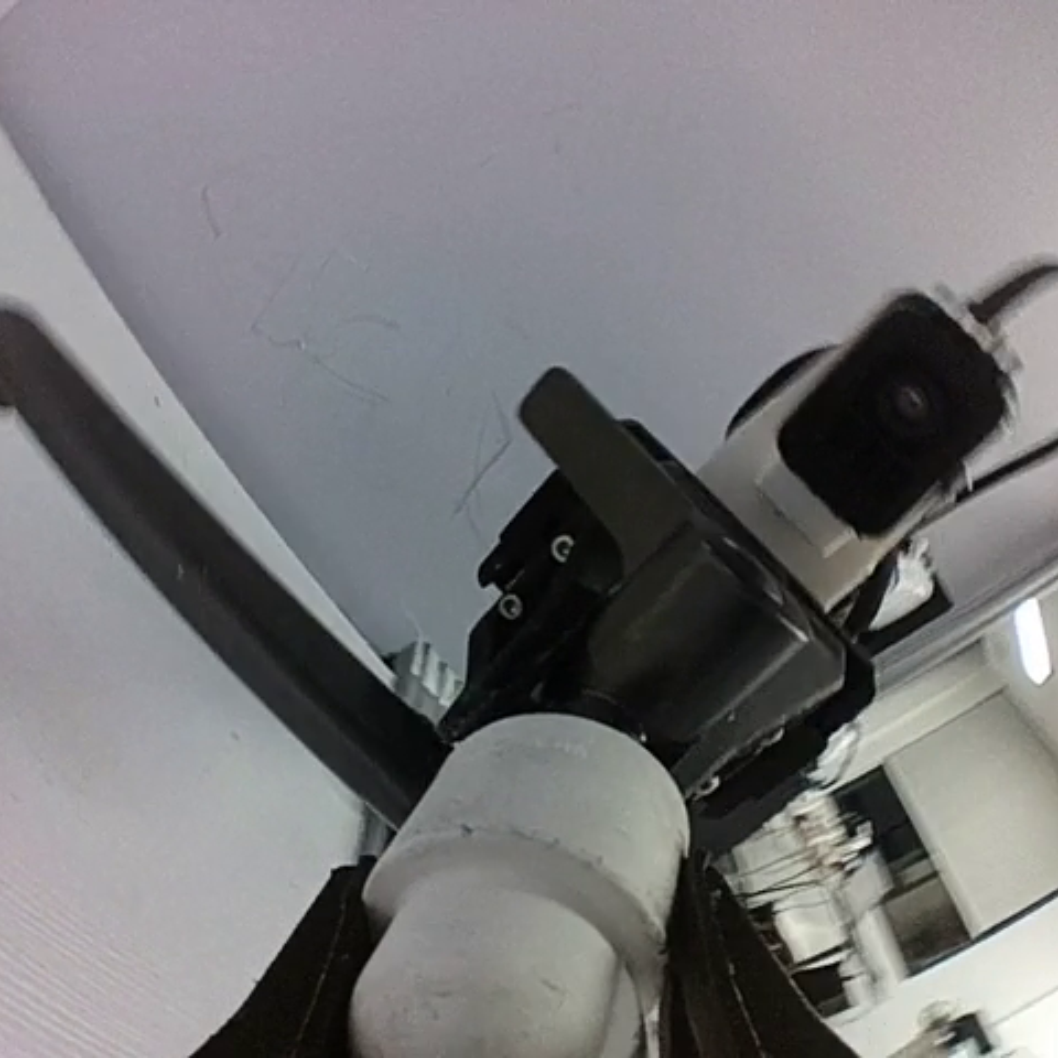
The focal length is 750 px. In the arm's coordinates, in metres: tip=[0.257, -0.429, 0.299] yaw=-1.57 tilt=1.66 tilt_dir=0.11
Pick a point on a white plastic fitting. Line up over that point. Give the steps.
White plastic fitting: pixel (519, 871)
Spot straight below the gripper: (535, 895)
Error right in the picture ≈ -0.012 m
Error up in the picture ≈ -0.010 m, ignoring height (the point only appears above the landing spot because of the viewpoint)
Picture right, in the arm's axes = (cos(yaw), sin(yaw)) = (cos(-1.57), sin(-1.57)) = (0.001, -1.000)
Picture up, in the arm's axes = (-sin(yaw), cos(yaw)) = (1.000, 0.001)
Move = error right · picture right + error up · picture up = -0.012 · (0.001, -1.000) + (-0.010) · (1.000, 0.001) = (-0.010, 0.012) m
Target = tip + move = (0.257, -0.429) + (-0.010, 0.012) = (0.247, -0.417) m
Distance to move = √((-0.010)² + 0.012²) = 0.016 m
Lined up before moving (within 0.02 m)? 0.016 < 0.02, so yes
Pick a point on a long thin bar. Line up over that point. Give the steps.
Long thin bar: pixel (177, 552)
Spot straight below the gripper: (535, 895)
Error right in the picture ≈ -0.067 m
Error up in the picture ≈ 0.072 m
Picture right, in the arm's axes = (cos(yaw), sin(yaw)) = (cos(-1.57), sin(-1.57)) = (0.001, -1.000)
Picture up, in the arm's axes = (-sin(yaw), cos(yaw)) = (1.000, 0.001)
Move = error right · picture right + error up · picture up = -0.067 · (0.001, -1.000) + 0.072 · (1.000, 0.001) = (0.072, 0.067) m
Target = tip + move = (0.257, -0.429) + (0.072, 0.067) = (0.329, -0.362) m
Distance to move = √(0.072² + 0.067²) = 0.098 m
Lined up before moving (within 0.02 m)? 0.098 ≥ 0.02, so no
